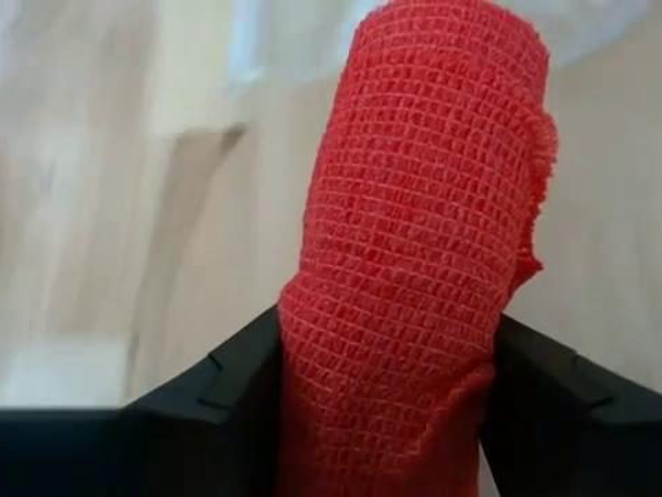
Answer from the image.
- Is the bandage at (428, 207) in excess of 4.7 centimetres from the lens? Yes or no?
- Yes
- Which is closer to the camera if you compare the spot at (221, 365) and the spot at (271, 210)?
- The spot at (221, 365)
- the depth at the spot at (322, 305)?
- 7.6 centimetres
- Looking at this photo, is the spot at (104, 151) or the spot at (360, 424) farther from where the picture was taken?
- The spot at (104, 151)
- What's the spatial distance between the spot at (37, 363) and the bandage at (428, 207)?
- 14.0 centimetres
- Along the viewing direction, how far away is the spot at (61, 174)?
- 16.4 centimetres
